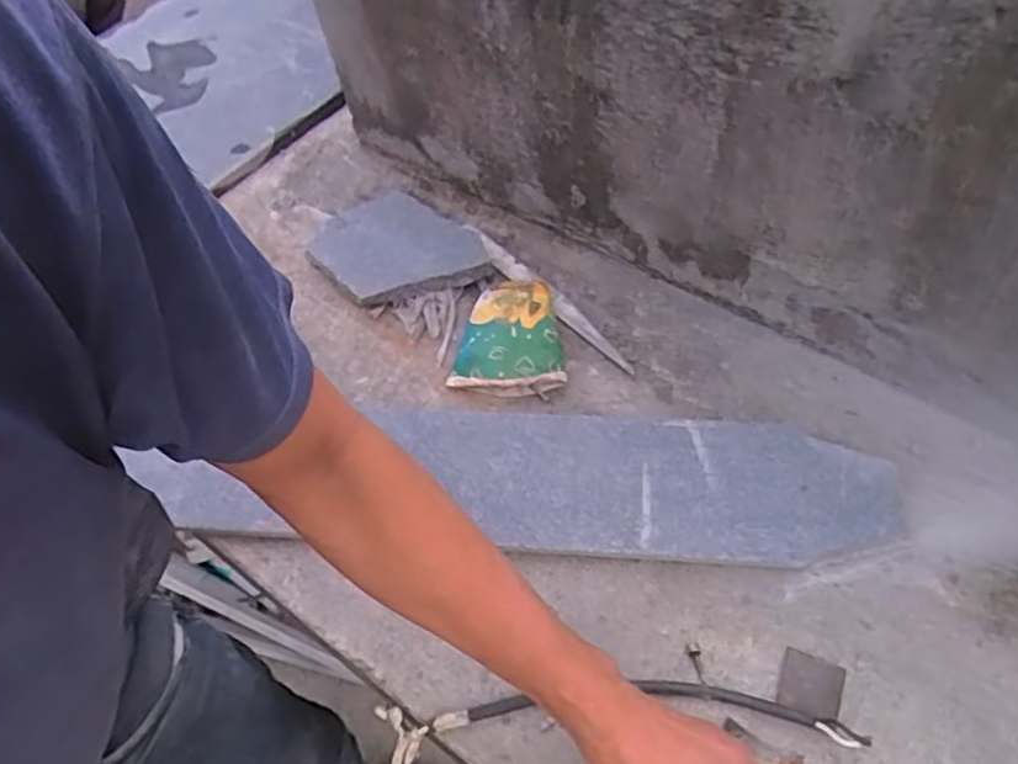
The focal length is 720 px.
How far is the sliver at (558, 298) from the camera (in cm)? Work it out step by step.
Endpoints: (484, 246), (632, 366)
Actual span ≈ 20.1 cm
Span in the image = √((632 - 484)² + (366 - 246)²) = 191 px
Distance = focal length · actual span / span in the image = 720 · 20.1 / 191 = 75.8 cm
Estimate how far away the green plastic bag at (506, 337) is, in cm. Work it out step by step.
Endpoints: (445, 379), (567, 379)
Actual span ≈ 12.3 cm
Span in the image = 567 - 445 = 122 px
Distance = focal length · actual span / span in the image = 720 · 12.3 / 122 = 72.6 cm
